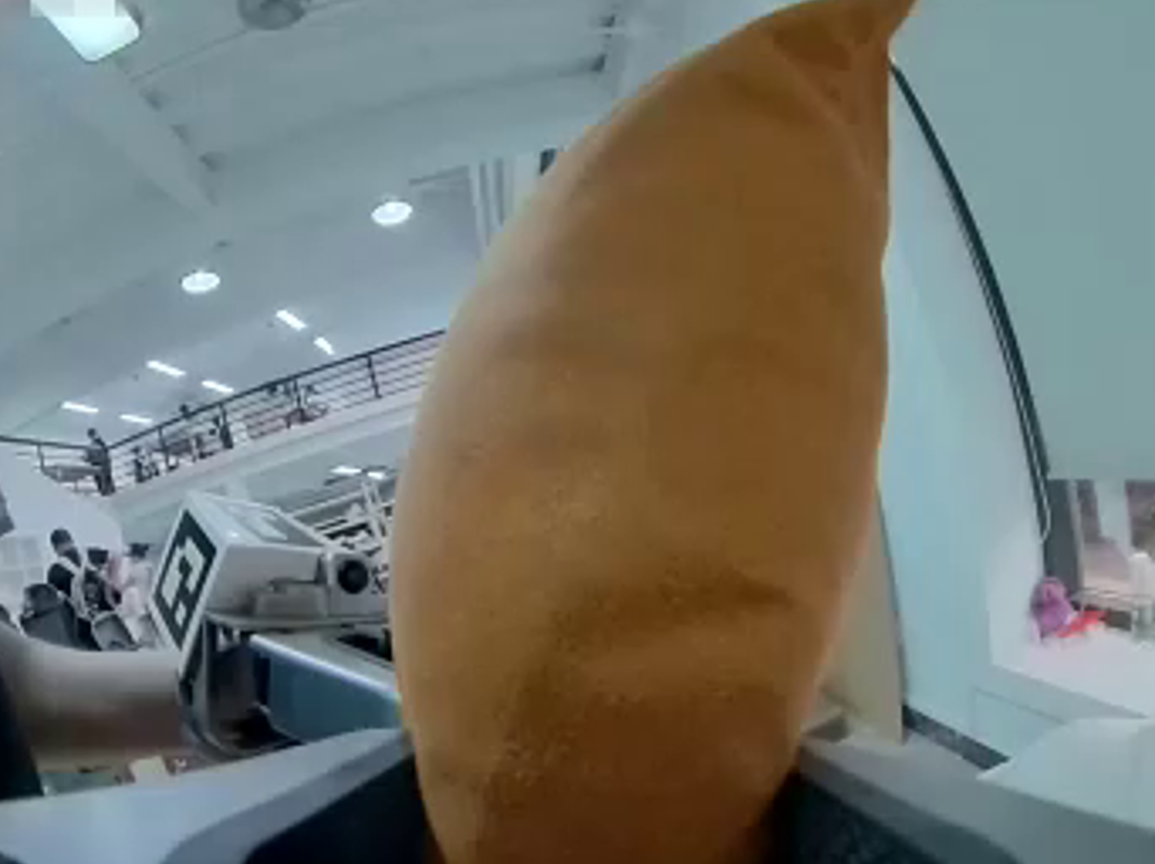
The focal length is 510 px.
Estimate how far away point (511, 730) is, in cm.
8.1
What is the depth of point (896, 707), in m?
1.48
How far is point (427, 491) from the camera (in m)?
0.09
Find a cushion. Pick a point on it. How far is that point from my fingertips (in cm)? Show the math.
Where the fingertips would meet: pixel (574, 735), depth ≈ 10.7 cm
Cushion: pixel (629, 649), depth ≈ 8.0 cm
Forward = object depth - fingertip depth = 8.0 - 10.7 = -2.7 cm
Right of the fingertips ≈ 1.1 cm
Down from the fingertips ≈ -2.8 cm
Total distance = sqrt(forward^2 + right^2 + down^2) = sqrt((-2.7)^2 + 1.1^2 + (-2.8)^2) = 4.0 cm
